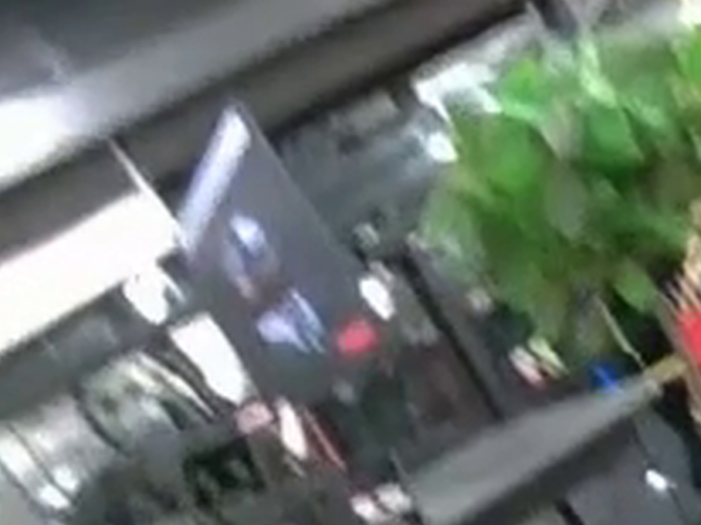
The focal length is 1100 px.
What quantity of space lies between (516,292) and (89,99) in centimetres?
311.6

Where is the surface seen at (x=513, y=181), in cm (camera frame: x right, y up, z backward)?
(9.5, 4.8, -64.9)

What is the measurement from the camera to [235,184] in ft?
4.65

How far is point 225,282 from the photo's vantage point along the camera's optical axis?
1574 mm

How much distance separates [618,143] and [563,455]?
27.16 inches

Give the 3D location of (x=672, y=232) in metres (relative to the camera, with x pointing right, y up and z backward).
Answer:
(0.195, 0.021, -0.657)

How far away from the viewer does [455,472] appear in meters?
1.52

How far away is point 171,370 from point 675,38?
3.10 meters

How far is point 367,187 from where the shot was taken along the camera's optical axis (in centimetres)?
378.6

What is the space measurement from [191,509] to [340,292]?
677 millimetres

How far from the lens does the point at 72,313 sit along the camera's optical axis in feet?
11.97

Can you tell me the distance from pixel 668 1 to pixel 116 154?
1.91 m

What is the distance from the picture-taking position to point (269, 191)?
135.5cm

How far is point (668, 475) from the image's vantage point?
13.063ft

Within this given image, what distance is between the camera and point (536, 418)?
1597mm

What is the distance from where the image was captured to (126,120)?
11.977 ft

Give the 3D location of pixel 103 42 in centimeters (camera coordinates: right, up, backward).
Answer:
(-69.1, 63.9, -365.8)
